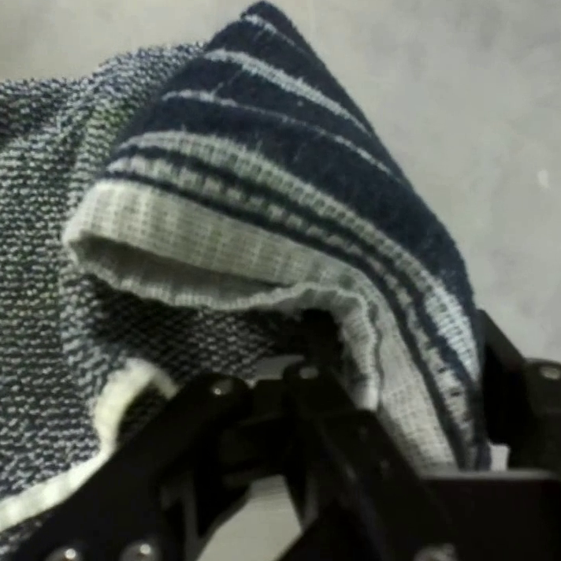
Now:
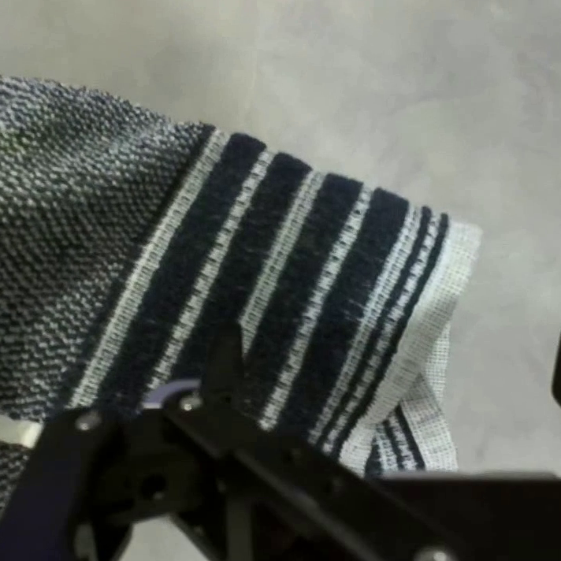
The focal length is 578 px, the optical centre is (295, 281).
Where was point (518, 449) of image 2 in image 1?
out of view
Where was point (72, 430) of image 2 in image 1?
on the gripper
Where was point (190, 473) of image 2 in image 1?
on the gripper
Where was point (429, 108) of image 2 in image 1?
out of view
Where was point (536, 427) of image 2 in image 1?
out of view
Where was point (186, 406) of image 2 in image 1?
on the gripper
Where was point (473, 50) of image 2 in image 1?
out of view
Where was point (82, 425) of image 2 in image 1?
on the gripper
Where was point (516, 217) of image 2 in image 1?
out of view
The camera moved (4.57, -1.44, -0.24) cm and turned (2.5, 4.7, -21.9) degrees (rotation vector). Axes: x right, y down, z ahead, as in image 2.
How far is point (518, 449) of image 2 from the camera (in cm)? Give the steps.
In image 1: out of view, so can't triangulate
Depth by eye ≈ 26.5 cm
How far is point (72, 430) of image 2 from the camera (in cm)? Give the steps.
In image 1: it moves with the camera, so can't triangulate
Depth by eye ≈ 10.4 cm
